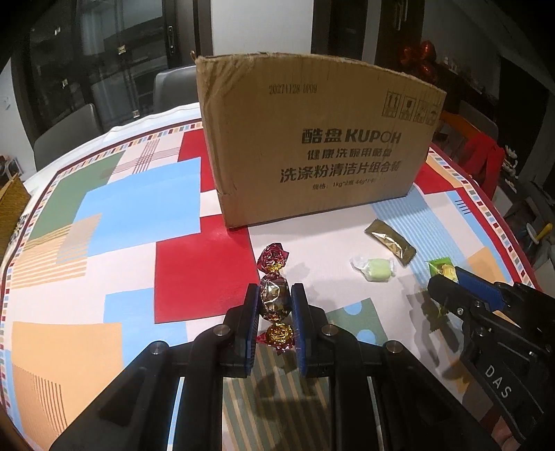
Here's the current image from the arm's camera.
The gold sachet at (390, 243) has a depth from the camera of 0.191 m.
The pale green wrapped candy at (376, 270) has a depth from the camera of 0.170 m.
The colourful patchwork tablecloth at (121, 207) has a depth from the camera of 0.228 m.
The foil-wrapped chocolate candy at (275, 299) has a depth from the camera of 0.110 m.
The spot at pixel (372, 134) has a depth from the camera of 0.153 m.
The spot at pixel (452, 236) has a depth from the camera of 0.206 m.
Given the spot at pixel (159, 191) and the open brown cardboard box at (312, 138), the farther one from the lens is the spot at pixel (159, 191).
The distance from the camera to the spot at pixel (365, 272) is 0.174 m.
